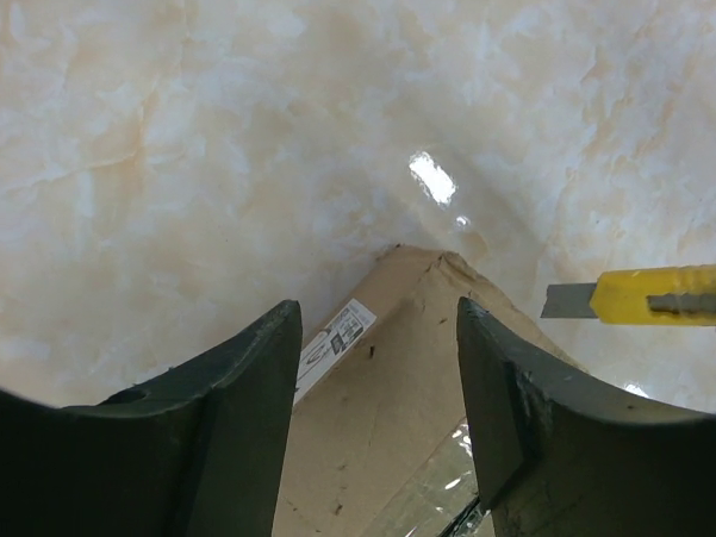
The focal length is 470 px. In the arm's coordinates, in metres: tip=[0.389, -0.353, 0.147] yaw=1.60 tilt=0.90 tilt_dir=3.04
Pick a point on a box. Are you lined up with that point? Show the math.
Box: pixel (380, 397)
Going straight down, the gripper lands at: (347, 289)
Offset right in the picture ≈ 0.004 m
Offset up in the picture ≈ -0.034 m
Picture right, in the arm's axes = (cos(yaw), sin(yaw)) = (cos(1.60), sin(1.60)) = (-0.029, 1.000)
Picture up, in the arm's axes = (-sin(yaw), cos(yaw)) = (-1.000, -0.029)
Move = offset right × picture right + offset up × picture up = 0.004 × (-0.029, 1.000) + (-0.034) × (-1.000, -0.029) = (0.034, 0.005) m
Goal = tip + move = (0.389, -0.353) + (0.034, 0.005) = (0.423, -0.348) m
Length of the move = √(0.034² + 0.005²) = 0.034 m
Lined up (within 0.02 m)? 0.034 ≥ 0.02, so no
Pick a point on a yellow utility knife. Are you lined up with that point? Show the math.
Yellow utility knife: pixel (703, 295)
Going straight down, the gripper lands at: (347, 289)
Offset right in the picture ≈ 0.093 m
Offset up in the picture ≈ 0.005 m
Picture right, in the arm's axes = (cos(yaw), sin(yaw)) = (cos(1.60), sin(1.60)) = (-0.029, 1.000)
Picture up, in the arm's axes = (-sin(yaw), cos(yaw)) = (-1.000, -0.029)
Move = offset right × picture right + offset up × picture up = 0.093 × (-0.029, 1.000) + 0.005 × (-1.000, -0.029) = (-0.008, 0.093) m
Goal = tip + move = (0.389, -0.353) + (-0.008, 0.093) = (0.381, -0.260) m
Length of the move = √((-0.008)² + 0.093²) = 0.093 m
Lined up (within 0.02 m)? 0.093 ≥ 0.02, so no
